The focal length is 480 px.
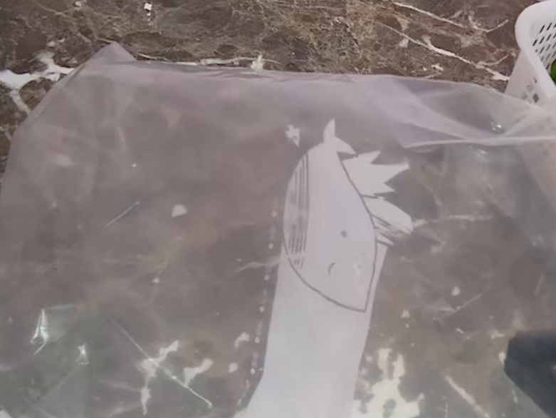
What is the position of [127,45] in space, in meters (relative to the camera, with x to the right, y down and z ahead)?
(-0.112, -0.121, 0.437)

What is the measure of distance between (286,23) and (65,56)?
179 millimetres

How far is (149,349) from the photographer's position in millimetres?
349

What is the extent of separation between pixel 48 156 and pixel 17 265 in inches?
2.93

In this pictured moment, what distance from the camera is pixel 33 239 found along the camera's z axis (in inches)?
14.58

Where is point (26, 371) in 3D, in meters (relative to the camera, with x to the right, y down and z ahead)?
(-0.147, 0.094, 0.340)

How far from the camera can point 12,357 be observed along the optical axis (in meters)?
0.34

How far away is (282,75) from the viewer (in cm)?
44.0

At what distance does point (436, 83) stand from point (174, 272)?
280 mm

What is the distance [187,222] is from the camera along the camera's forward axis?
38.1cm

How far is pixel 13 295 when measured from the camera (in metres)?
0.36

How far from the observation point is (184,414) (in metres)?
0.34

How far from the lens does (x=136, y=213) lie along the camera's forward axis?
1.253 ft

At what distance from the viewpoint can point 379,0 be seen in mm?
501

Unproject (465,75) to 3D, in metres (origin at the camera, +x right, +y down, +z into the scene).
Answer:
(0.199, -0.134, 0.484)
